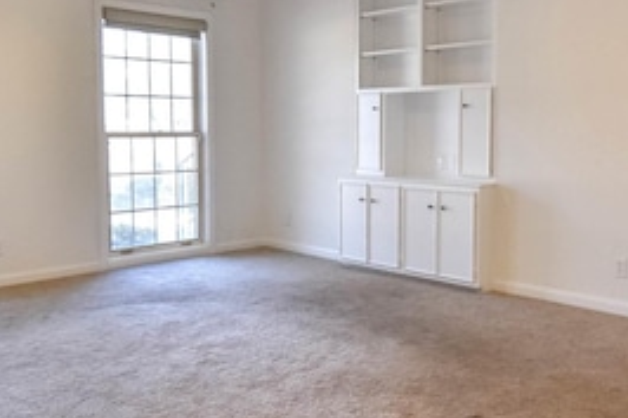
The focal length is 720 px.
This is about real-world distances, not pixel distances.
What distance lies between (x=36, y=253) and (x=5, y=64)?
4.70 feet

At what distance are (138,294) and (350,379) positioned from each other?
228cm

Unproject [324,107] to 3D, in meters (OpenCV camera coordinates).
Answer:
(0.11, -0.92, 6.46)

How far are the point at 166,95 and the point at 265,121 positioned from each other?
3.44 feet

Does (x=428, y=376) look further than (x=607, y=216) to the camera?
No

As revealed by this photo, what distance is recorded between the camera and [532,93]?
480 centimetres

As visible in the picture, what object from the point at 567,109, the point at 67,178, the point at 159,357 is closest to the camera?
the point at 159,357

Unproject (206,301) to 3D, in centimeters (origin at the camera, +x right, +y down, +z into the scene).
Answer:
(-71, 62, 496)

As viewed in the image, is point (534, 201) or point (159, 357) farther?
point (534, 201)

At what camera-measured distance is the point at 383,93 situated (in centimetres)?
582

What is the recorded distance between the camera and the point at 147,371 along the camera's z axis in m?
3.57

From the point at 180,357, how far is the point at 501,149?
8.68 feet

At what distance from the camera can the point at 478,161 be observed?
5.25m

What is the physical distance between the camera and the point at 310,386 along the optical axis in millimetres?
3335

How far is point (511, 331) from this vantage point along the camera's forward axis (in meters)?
4.10

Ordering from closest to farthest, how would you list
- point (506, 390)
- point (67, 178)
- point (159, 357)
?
point (506, 390) → point (159, 357) → point (67, 178)

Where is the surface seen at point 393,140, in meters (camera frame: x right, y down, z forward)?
(0.67, -0.58, 5.97)

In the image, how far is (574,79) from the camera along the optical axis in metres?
4.55

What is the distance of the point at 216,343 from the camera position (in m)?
4.01

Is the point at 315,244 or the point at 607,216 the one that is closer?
the point at 607,216

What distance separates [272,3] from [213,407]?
4664 millimetres

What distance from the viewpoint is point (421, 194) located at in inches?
210

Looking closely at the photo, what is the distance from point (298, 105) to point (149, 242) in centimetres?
182
